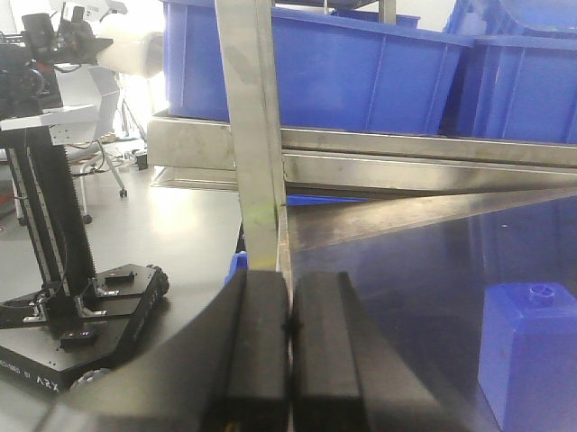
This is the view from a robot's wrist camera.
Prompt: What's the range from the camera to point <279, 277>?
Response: 0.4 feet

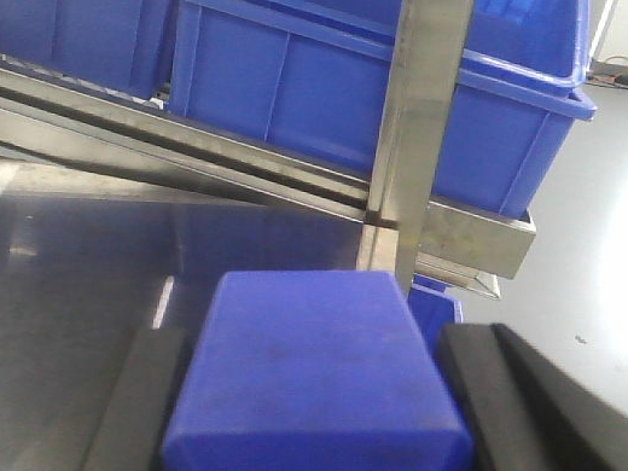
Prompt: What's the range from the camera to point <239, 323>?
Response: 0.3 feet

